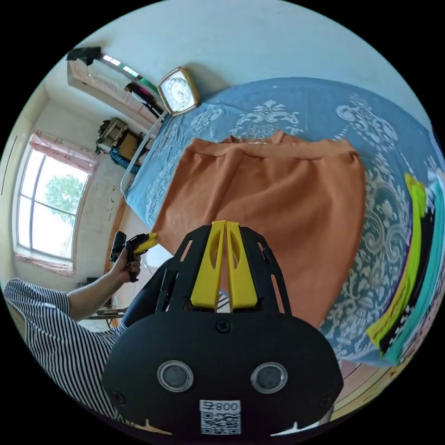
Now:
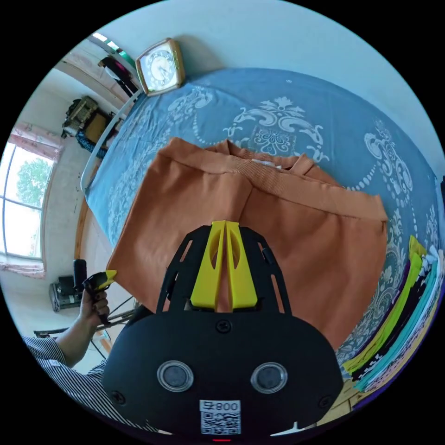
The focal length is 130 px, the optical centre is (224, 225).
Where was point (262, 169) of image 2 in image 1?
[250, 144]
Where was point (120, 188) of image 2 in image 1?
[157, 182]
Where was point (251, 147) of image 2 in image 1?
[248, 137]
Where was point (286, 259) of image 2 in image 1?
[267, 188]
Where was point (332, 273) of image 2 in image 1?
[311, 196]
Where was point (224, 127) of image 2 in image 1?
[230, 129]
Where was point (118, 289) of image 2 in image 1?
hidden
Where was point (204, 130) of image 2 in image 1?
[217, 134]
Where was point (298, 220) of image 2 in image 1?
[276, 167]
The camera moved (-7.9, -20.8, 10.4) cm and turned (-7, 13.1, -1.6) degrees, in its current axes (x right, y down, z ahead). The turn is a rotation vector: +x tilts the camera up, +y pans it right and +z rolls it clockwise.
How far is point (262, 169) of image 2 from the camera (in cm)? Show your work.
Match in image 1: (250, 144)
Lens distortion: too large to triangulate
Depth ≈ 28.6 cm
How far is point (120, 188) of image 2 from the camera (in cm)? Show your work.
Match in image 1: (157, 182)
Lens distortion: too large to triangulate
Depth ≈ 54.7 cm
